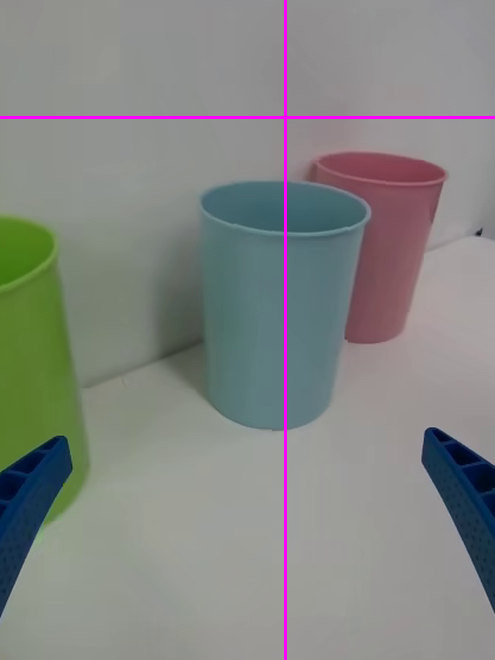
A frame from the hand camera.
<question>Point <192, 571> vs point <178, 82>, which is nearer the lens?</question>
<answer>Point <192, 571> is in front.</answer>
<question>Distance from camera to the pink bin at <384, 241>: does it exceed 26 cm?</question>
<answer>Yes</answer>
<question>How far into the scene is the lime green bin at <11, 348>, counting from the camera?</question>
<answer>That's 30.0 cm.</answer>
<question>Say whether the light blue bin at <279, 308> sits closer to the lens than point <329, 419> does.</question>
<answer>Yes</answer>
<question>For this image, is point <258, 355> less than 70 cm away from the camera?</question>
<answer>Yes</answer>
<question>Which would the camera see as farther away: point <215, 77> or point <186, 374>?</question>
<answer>Point <186, 374>, I'd say.</answer>
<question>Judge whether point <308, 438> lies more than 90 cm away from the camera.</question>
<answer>No</answer>
